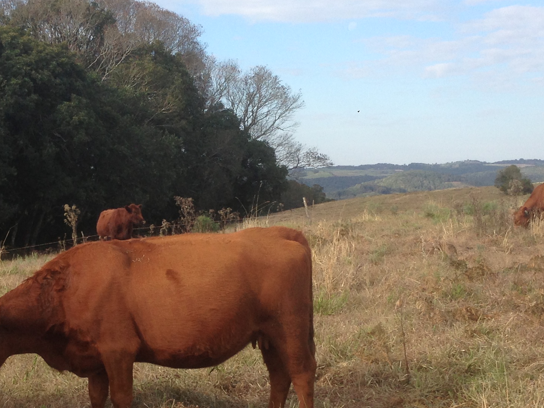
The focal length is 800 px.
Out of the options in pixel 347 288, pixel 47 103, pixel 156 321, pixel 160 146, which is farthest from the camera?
pixel 160 146

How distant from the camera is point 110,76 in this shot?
4380 cm

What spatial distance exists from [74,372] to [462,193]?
28.3 m

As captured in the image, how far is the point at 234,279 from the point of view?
648cm

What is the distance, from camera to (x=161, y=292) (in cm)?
638

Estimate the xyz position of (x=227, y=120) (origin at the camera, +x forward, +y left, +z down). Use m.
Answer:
(52.26, 2.95, -5.33)

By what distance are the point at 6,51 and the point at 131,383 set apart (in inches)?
1121

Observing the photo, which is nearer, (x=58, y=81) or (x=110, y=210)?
(x=110, y=210)

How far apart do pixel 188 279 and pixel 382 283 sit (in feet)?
19.8

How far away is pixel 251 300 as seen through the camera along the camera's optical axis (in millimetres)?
6555

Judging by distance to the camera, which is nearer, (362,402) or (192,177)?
(362,402)

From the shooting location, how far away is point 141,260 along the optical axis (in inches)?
259

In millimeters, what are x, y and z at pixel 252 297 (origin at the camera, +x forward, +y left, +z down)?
(6570, 164, 764)

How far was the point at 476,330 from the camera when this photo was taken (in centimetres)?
951

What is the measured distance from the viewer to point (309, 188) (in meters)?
61.2

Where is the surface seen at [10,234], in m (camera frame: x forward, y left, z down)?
(31.91, 10.70, 1.23)

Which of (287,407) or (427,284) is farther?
(427,284)

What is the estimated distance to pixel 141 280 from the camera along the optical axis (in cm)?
643

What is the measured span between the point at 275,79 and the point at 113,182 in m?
24.6

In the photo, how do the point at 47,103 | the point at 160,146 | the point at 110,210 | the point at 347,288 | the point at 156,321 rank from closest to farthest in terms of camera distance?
1. the point at 156,321
2. the point at 347,288
3. the point at 110,210
4. the point at 47,103
5. the point at 160,146

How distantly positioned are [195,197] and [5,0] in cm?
1659

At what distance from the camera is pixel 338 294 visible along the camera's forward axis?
11227mm

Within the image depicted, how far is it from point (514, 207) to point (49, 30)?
1211 inches
